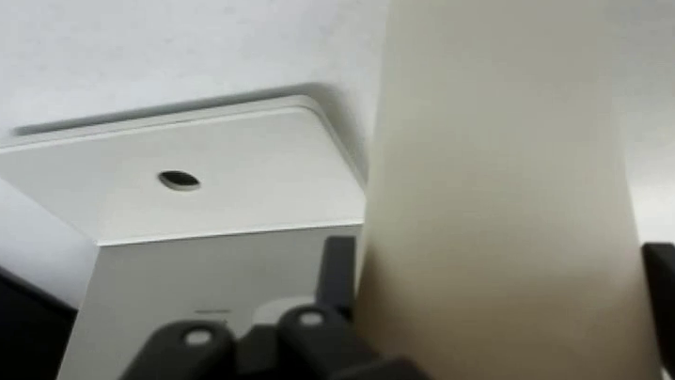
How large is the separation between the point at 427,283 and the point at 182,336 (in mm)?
43

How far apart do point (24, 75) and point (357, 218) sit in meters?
0.170

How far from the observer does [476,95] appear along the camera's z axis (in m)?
0.139

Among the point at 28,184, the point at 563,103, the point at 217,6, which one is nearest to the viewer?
the point at 563,103

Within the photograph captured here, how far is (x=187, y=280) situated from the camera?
381mm

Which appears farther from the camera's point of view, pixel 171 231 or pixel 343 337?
pixel 171 231

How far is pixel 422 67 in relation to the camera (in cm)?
15.1

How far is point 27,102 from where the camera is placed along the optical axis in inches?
13.36

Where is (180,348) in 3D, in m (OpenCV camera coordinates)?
(-0.025, 0.025, 0.111)

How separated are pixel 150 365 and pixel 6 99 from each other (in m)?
0.275

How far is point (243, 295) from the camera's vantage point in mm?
364

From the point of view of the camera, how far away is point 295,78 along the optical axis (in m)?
0.301

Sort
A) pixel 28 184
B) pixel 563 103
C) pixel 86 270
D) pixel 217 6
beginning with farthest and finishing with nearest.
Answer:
pixel 86 270, pixel 28 184, pixel 217 6, pixel 563 103

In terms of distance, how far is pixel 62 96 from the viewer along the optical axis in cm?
33.2

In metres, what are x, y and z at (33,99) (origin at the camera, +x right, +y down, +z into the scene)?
(-0.144, -0.043, 0.337)

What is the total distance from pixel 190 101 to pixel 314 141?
2.56 inches

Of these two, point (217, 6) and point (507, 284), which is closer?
point (507, 284)

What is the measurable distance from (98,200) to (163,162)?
0.196 ft

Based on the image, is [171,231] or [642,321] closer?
[642,321]

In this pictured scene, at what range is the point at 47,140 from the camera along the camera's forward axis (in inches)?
12.93

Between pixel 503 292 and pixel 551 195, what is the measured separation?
0.022 metres

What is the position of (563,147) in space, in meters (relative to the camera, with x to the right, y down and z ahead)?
(0.044, -0.008, 0.132)

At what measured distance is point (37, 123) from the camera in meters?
0.354
